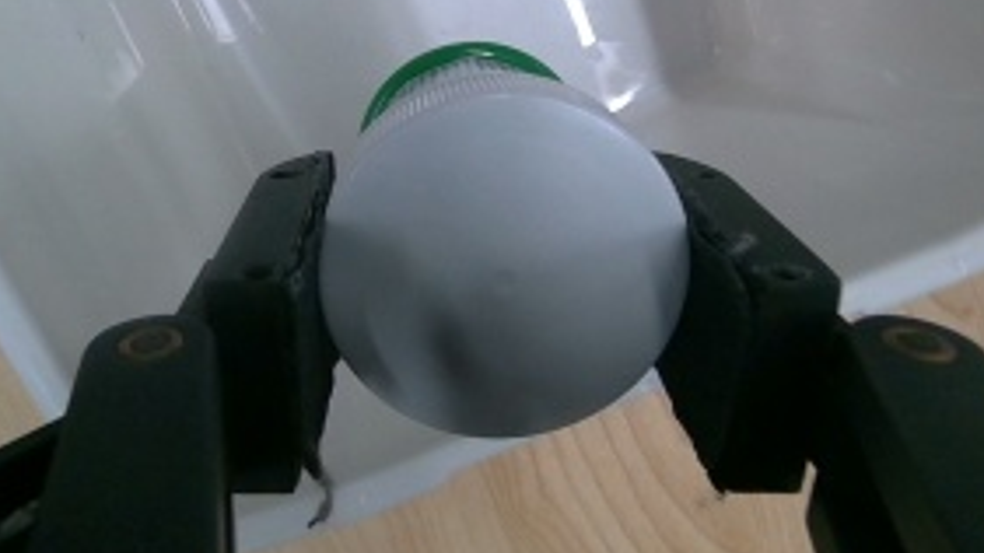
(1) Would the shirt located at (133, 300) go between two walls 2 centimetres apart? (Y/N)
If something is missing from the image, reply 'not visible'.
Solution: not visible
